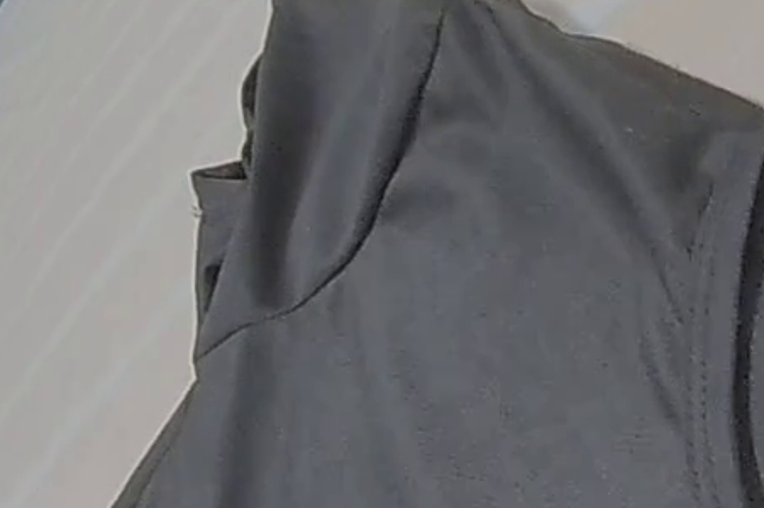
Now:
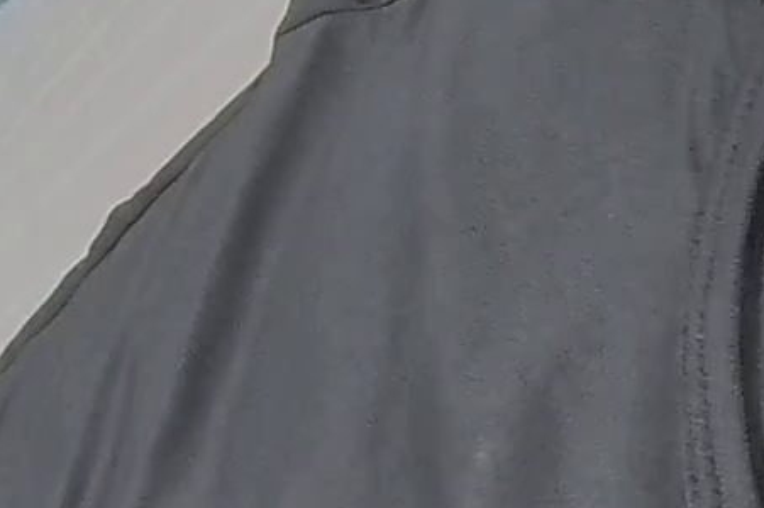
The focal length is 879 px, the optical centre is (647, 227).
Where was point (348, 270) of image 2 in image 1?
out of view
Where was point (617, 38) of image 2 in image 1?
[552, 305]
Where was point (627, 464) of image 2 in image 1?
out of view
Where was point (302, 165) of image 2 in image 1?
[267, 484]
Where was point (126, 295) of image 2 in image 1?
out of view
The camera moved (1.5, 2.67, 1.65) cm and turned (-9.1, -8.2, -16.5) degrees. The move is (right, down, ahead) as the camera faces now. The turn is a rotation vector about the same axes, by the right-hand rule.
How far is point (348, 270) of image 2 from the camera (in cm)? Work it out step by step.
Match in image 1: out of view, so can't triangulate
Estimated depth ≈ 23.6 cm
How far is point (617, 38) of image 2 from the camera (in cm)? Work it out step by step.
Match in image 1: (552, 305)
Lens distortion: small
Without the rotation = (552, 305) rotated by (9.1, 8.2, 16.5) degrees = (679, 155)
Disparity in y = 155 - 38 = 117 px
Pixels from centre = 155 - 227 = -72 px
Depth = (focal length · move down - pixels from centre · move ahead) / disparity = (879 · 2.67 - (-72) · 1.65) / 117 = (2346.93 - (-118.8)) / 117 = 2465.73 / 117 = 21.1 cm
